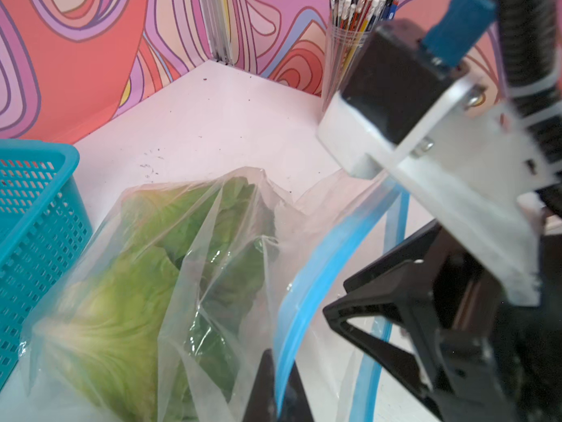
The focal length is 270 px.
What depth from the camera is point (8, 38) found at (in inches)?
15.23

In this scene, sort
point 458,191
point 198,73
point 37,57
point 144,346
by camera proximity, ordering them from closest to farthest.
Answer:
1. point 458,191
2. point 144,346
3. point 37,57
4. point 198,73

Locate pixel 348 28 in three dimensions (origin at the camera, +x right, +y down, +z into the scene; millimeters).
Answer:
(82, -210, 339)

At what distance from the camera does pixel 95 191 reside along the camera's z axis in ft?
1.320

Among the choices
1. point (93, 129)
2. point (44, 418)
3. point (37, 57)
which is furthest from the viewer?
point (93, 129)

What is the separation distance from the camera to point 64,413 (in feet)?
0.792

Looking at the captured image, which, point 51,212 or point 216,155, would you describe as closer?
point 51,212

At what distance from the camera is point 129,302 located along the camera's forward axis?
20.4cm

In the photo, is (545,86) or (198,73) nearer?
(545,86)

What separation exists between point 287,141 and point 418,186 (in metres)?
0.383

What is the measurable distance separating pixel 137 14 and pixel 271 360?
636 mm

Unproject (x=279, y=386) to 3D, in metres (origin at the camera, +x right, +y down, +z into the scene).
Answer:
(-0.001, 0.045, 0.075)

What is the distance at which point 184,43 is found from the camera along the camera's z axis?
610 mm

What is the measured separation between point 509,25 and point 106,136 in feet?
1.843

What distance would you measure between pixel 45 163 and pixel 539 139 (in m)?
0.412

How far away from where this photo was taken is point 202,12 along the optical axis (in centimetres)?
61.1

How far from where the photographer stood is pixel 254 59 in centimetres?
65.2

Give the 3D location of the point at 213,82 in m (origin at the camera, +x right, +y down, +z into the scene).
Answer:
(-0.144, -0.253, 0.575)

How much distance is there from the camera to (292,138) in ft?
1.499

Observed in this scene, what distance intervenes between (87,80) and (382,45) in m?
0.581

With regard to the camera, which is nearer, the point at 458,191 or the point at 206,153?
the point at 458,191

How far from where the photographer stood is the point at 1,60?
0.389 metres

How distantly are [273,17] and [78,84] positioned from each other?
0.385 metres
